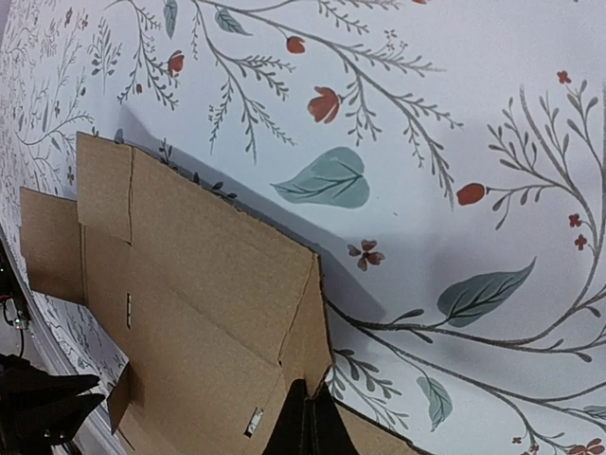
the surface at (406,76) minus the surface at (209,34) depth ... -2.9 cm
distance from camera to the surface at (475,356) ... 9.0 cm
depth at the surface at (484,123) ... 7.7 cm
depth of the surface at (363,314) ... 10.6 cm
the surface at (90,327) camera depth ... 23.3 cm
